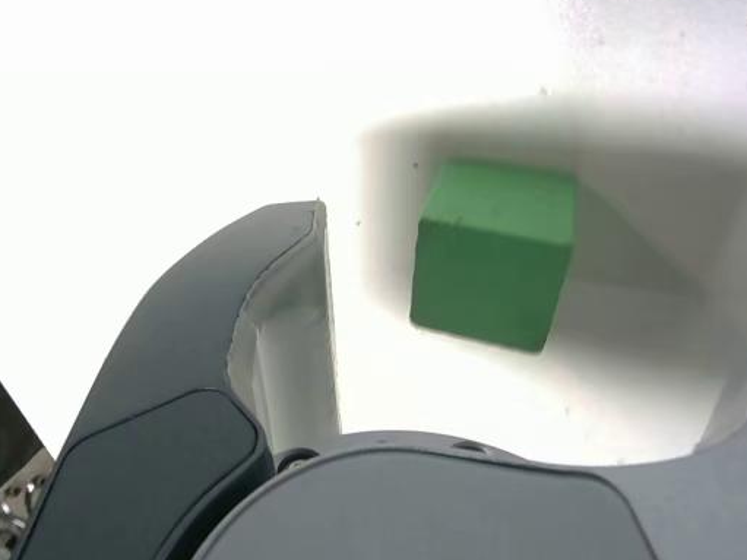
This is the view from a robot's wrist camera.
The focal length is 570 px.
Q: Does a 7.2 cm opening suffice to grasp the green cube across its width? Answer yes or no.
A: Yes
